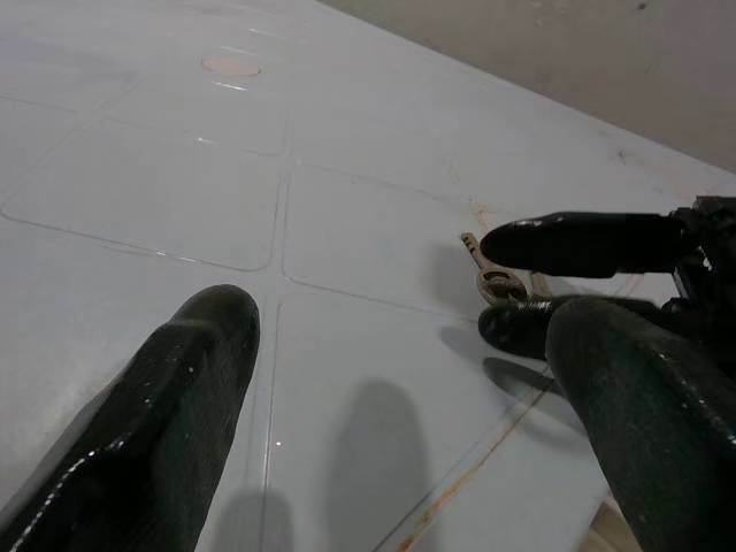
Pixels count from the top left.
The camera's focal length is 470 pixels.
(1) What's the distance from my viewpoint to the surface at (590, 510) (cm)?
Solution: 13.6 cm
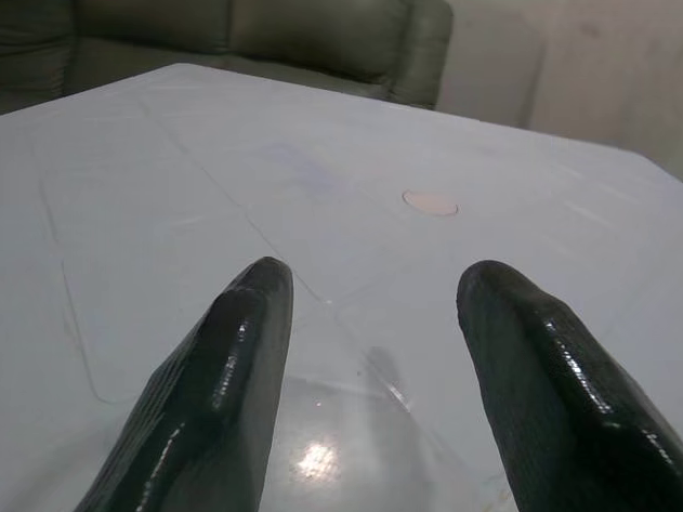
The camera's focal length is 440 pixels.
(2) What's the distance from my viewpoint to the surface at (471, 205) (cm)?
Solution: 39.9 cm
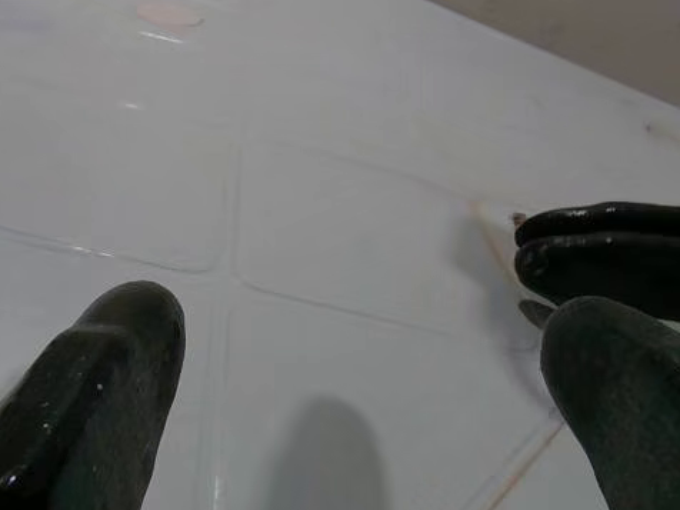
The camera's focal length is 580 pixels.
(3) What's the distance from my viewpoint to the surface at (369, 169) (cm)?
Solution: 27.1 cm
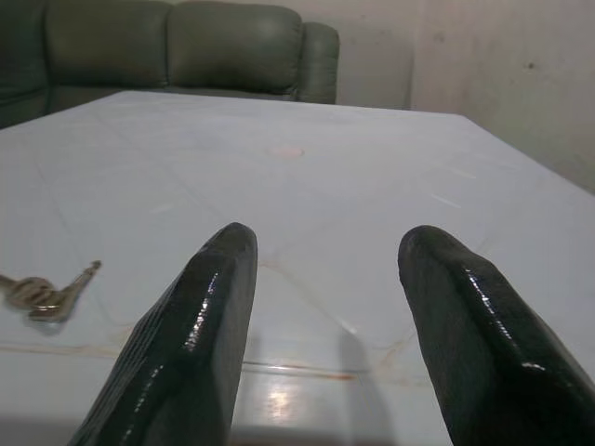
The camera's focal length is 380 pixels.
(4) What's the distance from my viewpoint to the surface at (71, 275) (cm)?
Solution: 24.8 cm
